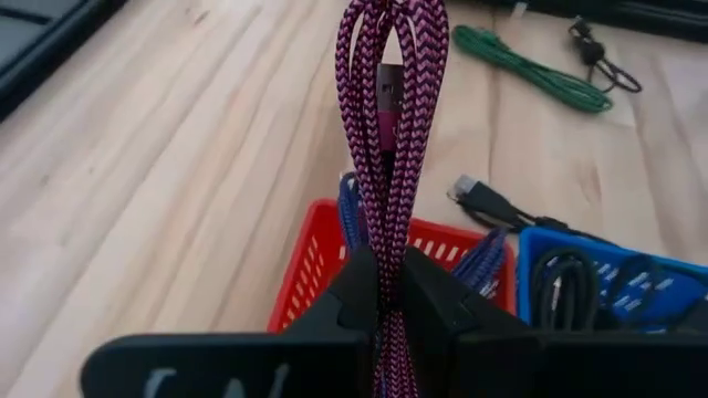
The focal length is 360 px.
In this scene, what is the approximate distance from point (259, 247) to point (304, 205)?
4.4 cm

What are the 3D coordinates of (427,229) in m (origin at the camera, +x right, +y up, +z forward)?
(0.039, -0.015, 0.198)

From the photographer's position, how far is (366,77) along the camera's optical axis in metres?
0.09

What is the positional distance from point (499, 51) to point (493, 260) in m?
0.27

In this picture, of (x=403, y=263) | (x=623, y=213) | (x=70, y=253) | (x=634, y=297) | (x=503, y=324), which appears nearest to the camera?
(x=503, y=324)

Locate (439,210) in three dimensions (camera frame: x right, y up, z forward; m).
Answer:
(0.062, -0.006, 0.269)

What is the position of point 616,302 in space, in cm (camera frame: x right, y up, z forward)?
(14.4, -5.6, 19.7)

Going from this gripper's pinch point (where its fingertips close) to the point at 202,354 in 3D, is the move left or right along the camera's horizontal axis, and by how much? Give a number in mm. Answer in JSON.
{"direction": "left", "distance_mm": 25}

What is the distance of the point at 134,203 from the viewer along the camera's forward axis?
25.3cm

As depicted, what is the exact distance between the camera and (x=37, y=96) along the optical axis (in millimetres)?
299

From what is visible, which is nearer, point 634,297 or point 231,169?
point 634,297

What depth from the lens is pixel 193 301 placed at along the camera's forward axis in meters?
0.22

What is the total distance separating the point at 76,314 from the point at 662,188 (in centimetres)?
43.8

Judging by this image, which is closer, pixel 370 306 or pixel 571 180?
pixel 370 306

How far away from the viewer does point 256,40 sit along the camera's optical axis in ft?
1.17

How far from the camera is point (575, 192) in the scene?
0.29 meters

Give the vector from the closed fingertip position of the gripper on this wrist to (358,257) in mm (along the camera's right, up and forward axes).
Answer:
(-10, 5, -14)

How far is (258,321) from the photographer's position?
219mm

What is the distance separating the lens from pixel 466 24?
373 millimetres

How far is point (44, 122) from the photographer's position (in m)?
0.29

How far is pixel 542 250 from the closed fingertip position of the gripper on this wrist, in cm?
12.9

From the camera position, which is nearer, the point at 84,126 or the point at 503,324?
the point at 503,324

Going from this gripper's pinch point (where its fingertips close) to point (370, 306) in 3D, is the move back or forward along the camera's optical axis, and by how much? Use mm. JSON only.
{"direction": "back", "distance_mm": 41}

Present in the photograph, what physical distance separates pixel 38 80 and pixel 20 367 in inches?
9.46

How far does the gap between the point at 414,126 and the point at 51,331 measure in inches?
9.62

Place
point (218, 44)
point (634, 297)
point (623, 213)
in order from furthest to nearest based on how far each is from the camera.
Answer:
point (218, 44) → point (623, 213) → point (634, 297)

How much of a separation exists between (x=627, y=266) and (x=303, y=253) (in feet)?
0.58
